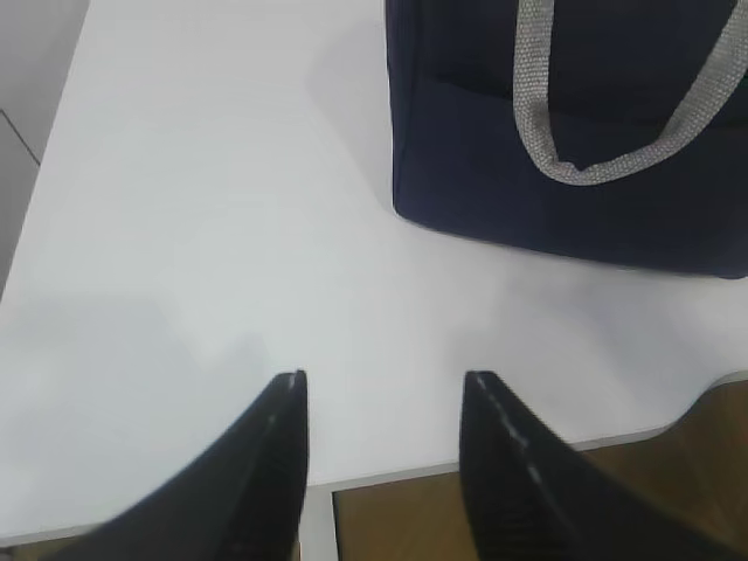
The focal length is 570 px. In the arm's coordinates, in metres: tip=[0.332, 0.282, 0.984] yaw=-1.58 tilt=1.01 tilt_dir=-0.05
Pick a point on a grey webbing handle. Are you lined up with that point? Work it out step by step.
Grey webbing handle: at (726, 67)
Spot straight below the gripper: (362, 546)
Error right in the picture ≈ 0.117 m
Error up in the picture ≈ 0.129 m
Picture right, in the arm's axes = (cos(yaw), sin(yaw)) = (cos(-1.58), sin(-1.58)) = (-0.009, -1.000)
Picture up, in the arm's axes = (-sin(yaw), cos(yaw)) = (1.000, -0.009)
Move = error right × picture right + error up × picture up = 0.117 × (-0.009, -1.000) + 0.129 × (1.000, -0.009) = (0.128, -0.118) m
New position = tip + move = (0.332, 0.282) + (0.128, -0.118) = (0.460, 0.164) m
Length of the move = √(0.128² + (-0.118)²) = 0.174 m
Lined up (within 0.02 m)? 0.174 ≥ 0.02, so no
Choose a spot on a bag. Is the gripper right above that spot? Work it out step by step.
Bag: at (635, 181)
Spot straight below the gripper: (362, 546)
Error right in the picture ≈ 0.108 m
Error up in the picture ≈ 0.127 m
Picture right, in the arm's axes = (cos(yaw), sin(yaw)) = (cos(-1.58), sin(-1.58)) = (-0.009, -1.000)
Picture up, in the arm's axes = (-sin(yaw), cos(yaw)) = (1.000, -0.009)
Move = error right × picture right + error up × picture up = 0.108 × (-0.009, -1.000) + 0.127 × (1.000, -0.009) = (0.126, -0.109) m
New position = tip + move = (0.332, 0.282) + (0.126, -0.109) = (0.458, 0.173) m
Length of the move = √(0.126² + (-0.109)²) = 0.167 m
Lined up (within 0.02 m)? 0.167 ≥ 0.02, so no
